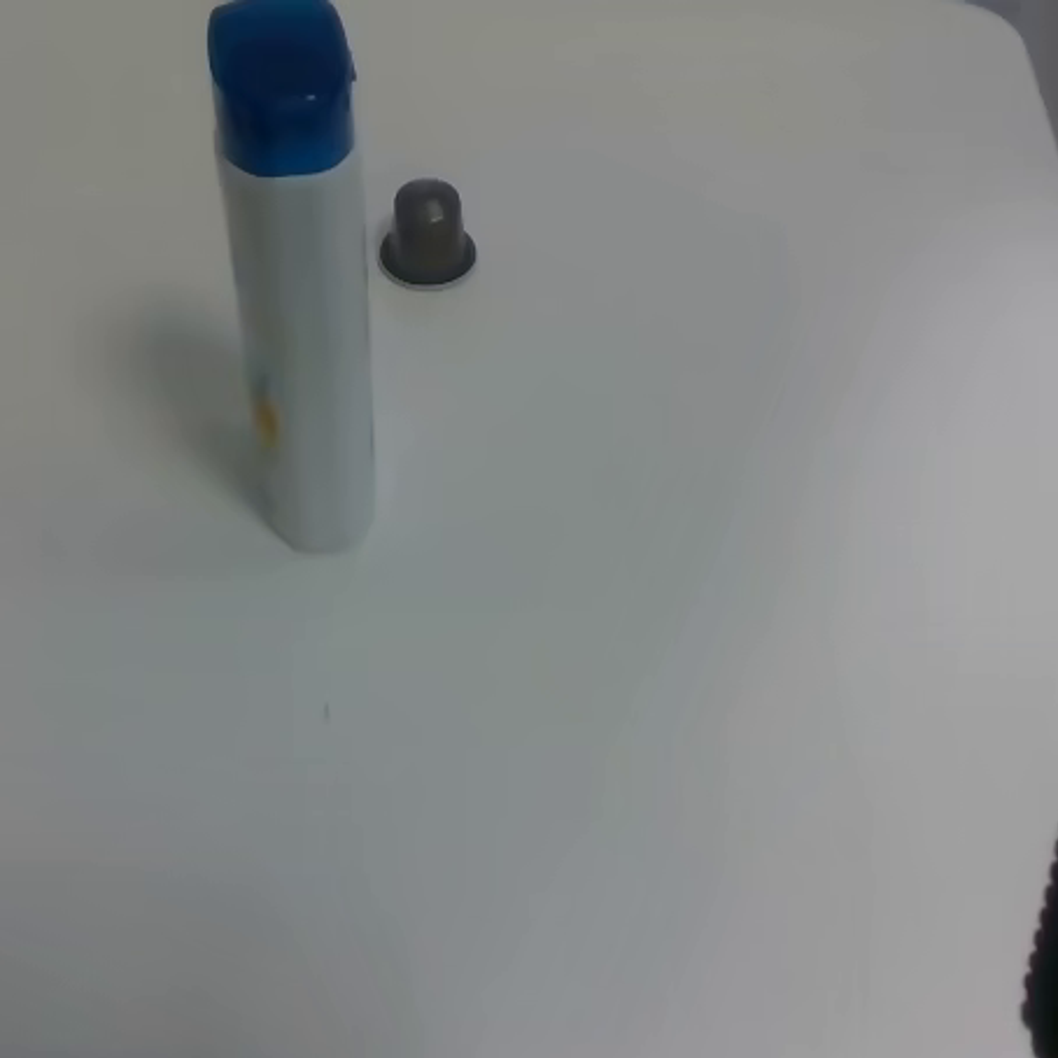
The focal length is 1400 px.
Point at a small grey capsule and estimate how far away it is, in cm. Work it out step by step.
Pixel: (427, 231)
Endpoints: (427, 178), (427, 285)
Apparent span = 285 − 178 = 107 px
Real span ≈ 3.8 cm
Distance = focal length × real span ÷ apparent span = 1400 × 3.8 ÷ 107 = 49.7 cm
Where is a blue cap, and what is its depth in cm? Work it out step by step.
Pixel: (285, 94)
Endpoints: (215, 88), (353, 88)
Apparent span = 353 − 215 = 138 px
Real span ≈ 3.1 cm
Distance = focal length × real span ÷ apparent span = 1400 × 3.1 ÷ 138 = 31.4 cm
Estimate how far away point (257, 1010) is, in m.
0.35
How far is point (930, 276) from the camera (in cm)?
52.9
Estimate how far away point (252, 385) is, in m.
0.40
